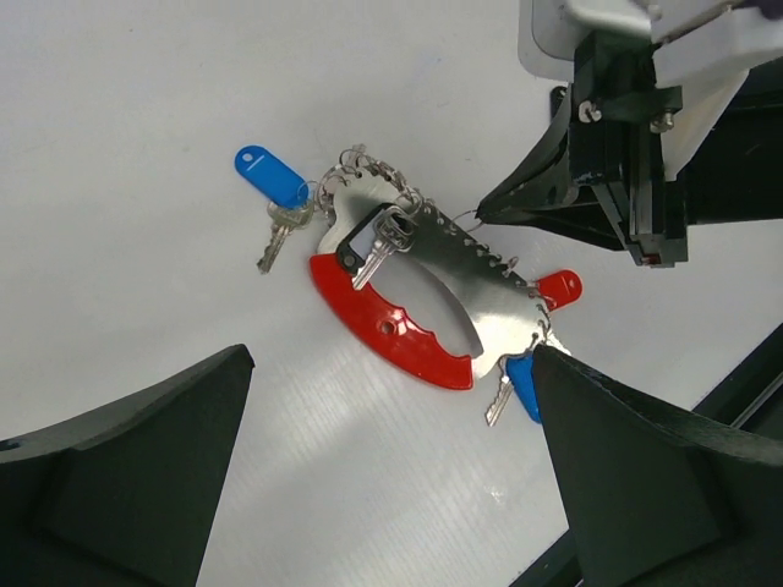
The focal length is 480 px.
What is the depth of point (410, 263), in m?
0.29
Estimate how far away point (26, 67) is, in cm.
26.5
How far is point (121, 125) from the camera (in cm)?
27.0
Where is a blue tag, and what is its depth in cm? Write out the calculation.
Pixel: (270, 176)
Endpoints: (240, 152), (304, 203)
Span in the image = √((304 − 240)² + (203 − 152)²) = 82 px
Physical span ≈ 4.8 cm
Distance from the camera = focal length × physical span / span in the image = 480 × 4.8 / 82 = 28.1 cm
